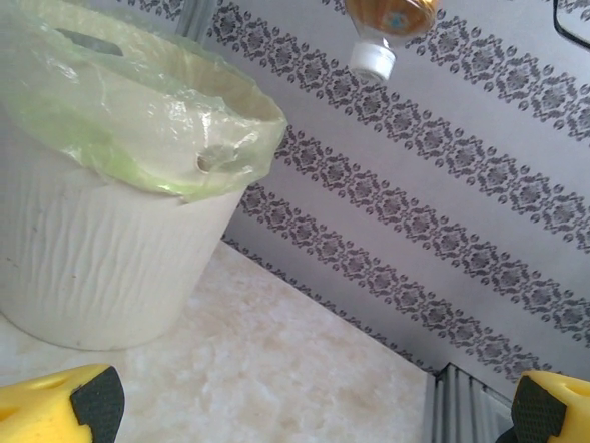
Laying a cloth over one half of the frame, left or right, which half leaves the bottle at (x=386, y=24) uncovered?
left

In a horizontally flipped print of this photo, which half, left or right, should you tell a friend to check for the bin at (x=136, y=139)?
right

